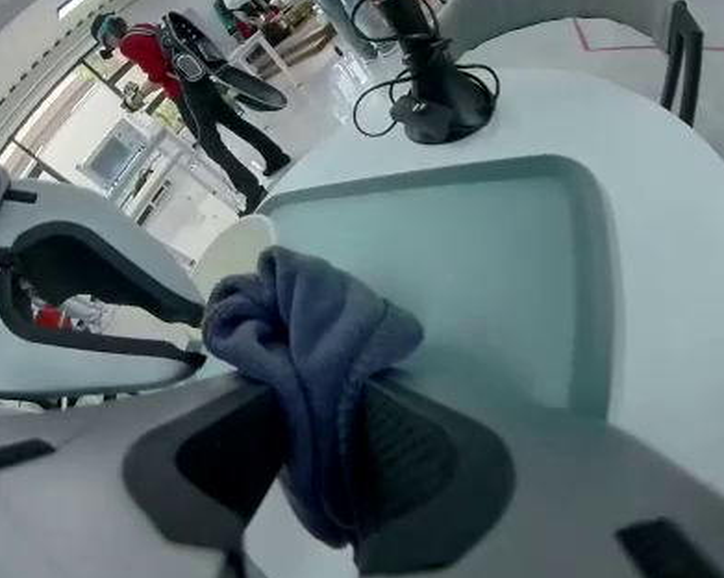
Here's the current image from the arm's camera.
Depth reading at the mug at (236, 247)? In centimetres, please. Roughly is fine. Tell me briefly.
Close to 15 centimeters.

Given the grey-blue cloth at (313, 332) and the spot at (299, 126), return the one farther from the camera. Tell me briefly.
That would be the spot at (299, 126).

Guess how far the spot at (306, 134) is from the lens. In centimetres, please. Roughly is fine. Tell me briefly.
178 centimeters or so.

Please report the distance between the lens and the spot at (463, 351). In centimetres, please. Roughly is fine. Tell me briefly.
It's 16 centimeters away.

Where along the depth axis is the spot at (319, 376), counting from the camera? In centimetres, please. Roughly is fine. Tell me briefly.
Estimated at 9 centimeters.

Given the spot at (543, 325) and the spot at (460, 49), return the one closer to the camera. Tell me briefly.
The spot at (543, 325), it seems.

what depth is the spot at (411, 60) at
In centimetres, please. Roughly is fine. Tell me briefly.
Approximately 19 centimeters.

Find the real distance, not the image one, between the grey-blue cloth at (313, 332) and the mug at (236, 247). In centimetres, please. Roughly is fine. Tell me briefly.
Looks like 8 centimeters.

